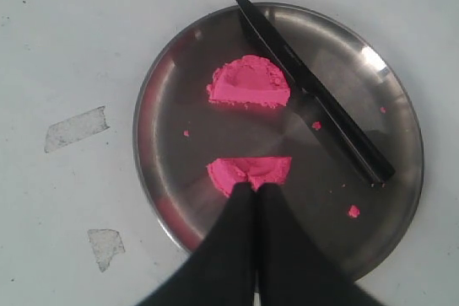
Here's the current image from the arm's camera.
Q: Set the gripper width for the pink dough @ (251, 79): how wide is it, in centimeters? Just the number.
A: 4.3
Q: How far does the camera sit from the plate, in centimeters? Just the number.
A: 35.5
Q: The length of the pink dough @ (251, 79) is what, in centimeters? Just the number.
A: 6.6
Q: Camera-to-knife range, in centimeters? Just the number.
A: 37.7
